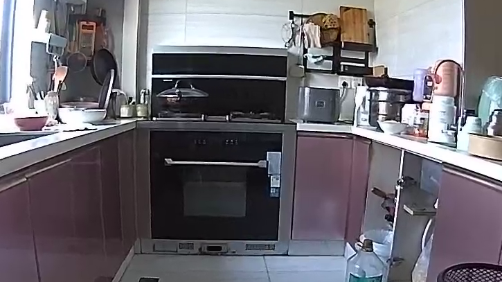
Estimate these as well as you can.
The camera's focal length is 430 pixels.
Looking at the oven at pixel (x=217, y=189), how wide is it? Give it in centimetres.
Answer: Around 82.4 cm, I'd say.
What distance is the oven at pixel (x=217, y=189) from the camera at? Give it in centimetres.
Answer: It's roughly 238.7 cm from the lens.
